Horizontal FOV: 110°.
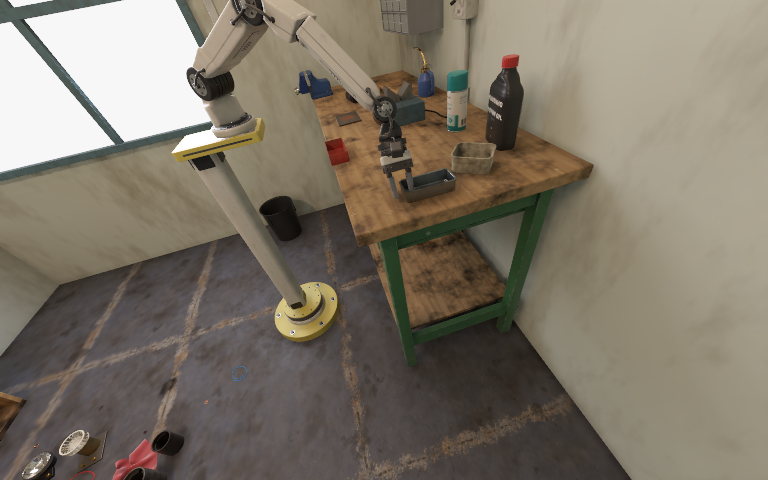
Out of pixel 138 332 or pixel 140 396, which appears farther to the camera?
pixel 138 332

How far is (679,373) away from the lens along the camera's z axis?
0.627m

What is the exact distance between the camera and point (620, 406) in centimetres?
82.9

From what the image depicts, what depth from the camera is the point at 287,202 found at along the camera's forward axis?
2.056 metres

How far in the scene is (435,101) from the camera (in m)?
1.207

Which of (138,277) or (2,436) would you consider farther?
(138,277)

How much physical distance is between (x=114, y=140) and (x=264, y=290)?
4.049 feet

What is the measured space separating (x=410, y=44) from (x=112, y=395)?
2.442 m

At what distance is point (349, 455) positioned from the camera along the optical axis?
1033mm

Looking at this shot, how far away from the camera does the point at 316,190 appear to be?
218.0 centimetres

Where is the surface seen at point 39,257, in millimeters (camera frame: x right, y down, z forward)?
(-2459, 125, 1925)

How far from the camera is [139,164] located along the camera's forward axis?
5.686 feet

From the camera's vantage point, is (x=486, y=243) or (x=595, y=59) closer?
(x=595, y=59)

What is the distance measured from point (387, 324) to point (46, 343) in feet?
7.023

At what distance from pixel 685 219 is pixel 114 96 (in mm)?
2410

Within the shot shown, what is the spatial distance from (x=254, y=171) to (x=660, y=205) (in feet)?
6.894

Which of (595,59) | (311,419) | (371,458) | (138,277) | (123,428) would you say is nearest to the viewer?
(595,59)

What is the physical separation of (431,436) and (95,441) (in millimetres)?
1454

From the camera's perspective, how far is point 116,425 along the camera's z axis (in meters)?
1.247

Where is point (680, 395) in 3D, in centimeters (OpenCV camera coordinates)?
(70.3, 36.9, 64.0)

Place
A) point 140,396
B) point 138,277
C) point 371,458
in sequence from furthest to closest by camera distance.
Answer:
point 138,277
point 140,396
point 371,458

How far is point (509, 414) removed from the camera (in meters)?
1.051

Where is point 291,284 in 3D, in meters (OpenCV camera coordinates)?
(-0.454, 0.218, 1.322)
